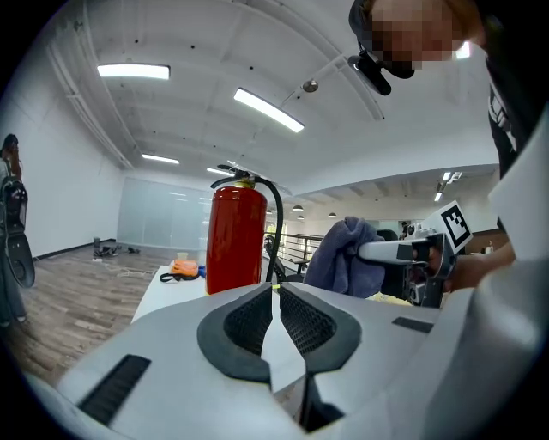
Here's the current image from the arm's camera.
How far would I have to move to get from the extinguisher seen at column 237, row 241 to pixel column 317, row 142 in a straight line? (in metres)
3.826 m.
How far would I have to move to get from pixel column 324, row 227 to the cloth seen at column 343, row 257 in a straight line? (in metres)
5.081 m.
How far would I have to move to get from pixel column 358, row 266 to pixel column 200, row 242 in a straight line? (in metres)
5.318 m.
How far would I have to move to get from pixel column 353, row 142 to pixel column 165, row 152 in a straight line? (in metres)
5.846 m.
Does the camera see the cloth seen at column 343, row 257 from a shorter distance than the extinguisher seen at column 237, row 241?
Yes.
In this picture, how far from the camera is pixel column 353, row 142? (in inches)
94.4 in.
